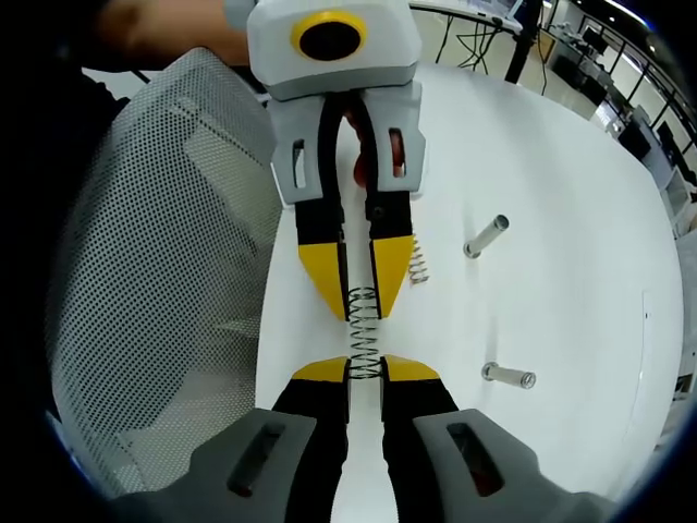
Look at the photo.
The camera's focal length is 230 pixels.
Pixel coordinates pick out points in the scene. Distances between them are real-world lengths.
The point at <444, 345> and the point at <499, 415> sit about 9.2 centimeters from each other.
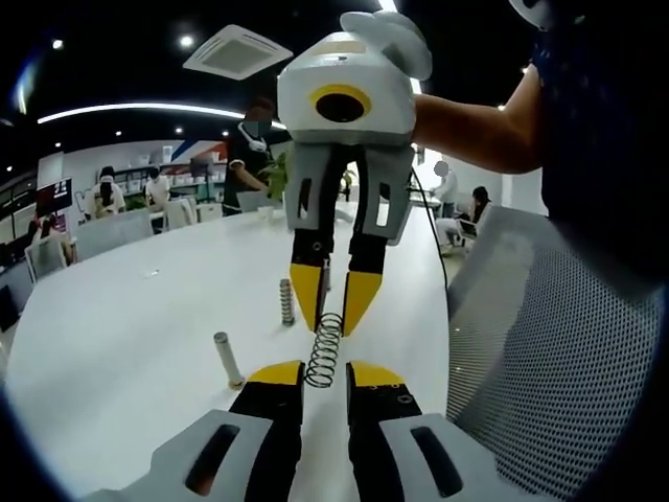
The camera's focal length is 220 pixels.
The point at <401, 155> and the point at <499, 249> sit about 24.5 centimeters from each other.
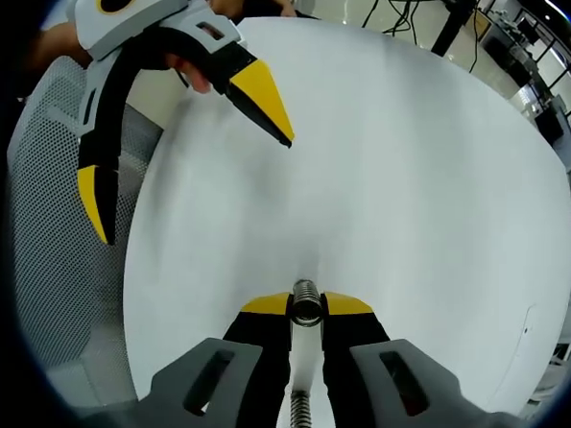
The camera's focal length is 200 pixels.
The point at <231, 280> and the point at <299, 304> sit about 7.4 centimeters from each other.
